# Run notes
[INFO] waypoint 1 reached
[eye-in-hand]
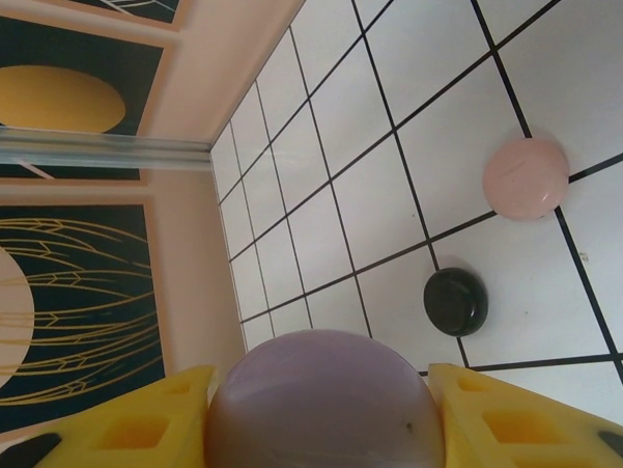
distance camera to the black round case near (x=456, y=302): 28.2 cm
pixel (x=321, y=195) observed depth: 44.3 cm
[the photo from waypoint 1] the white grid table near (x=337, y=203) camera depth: 42.2 cm
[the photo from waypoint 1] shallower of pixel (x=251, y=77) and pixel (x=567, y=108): Pixel (x=567, y=108)
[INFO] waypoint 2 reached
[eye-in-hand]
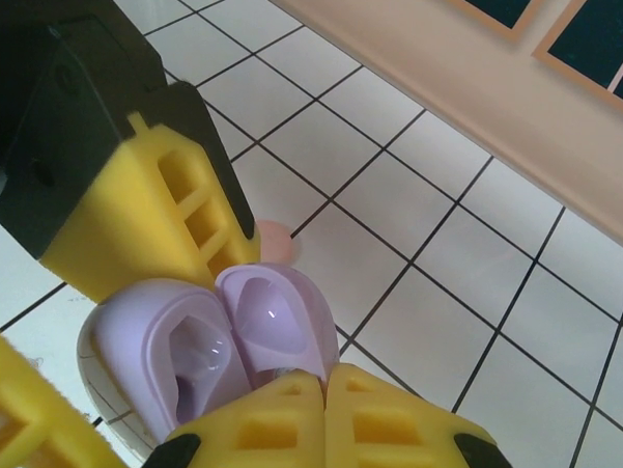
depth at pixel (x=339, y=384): 7.9 cm
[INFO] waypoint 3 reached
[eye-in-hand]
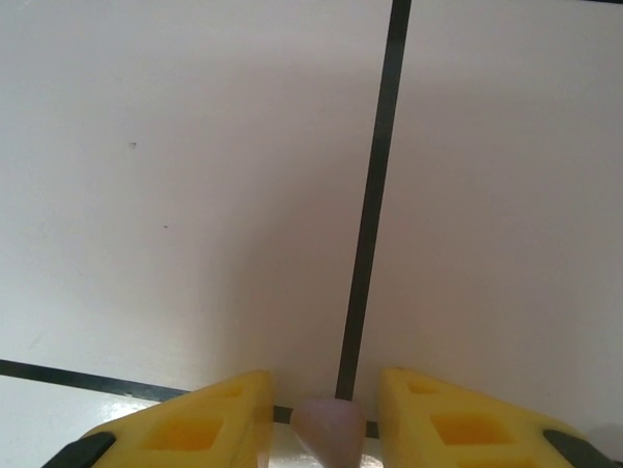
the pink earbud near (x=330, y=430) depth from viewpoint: 8.7 cm
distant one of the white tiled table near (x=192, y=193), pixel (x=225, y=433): The white tiled table near (x=192, y=193)
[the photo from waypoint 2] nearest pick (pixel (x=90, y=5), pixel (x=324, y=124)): Pixel (x=90, y=5)
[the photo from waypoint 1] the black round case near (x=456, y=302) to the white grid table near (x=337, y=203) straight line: 17.7 cm
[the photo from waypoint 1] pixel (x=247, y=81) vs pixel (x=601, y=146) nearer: Pixel (x=601, y=146)
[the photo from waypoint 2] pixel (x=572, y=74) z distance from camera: 41.5 cm
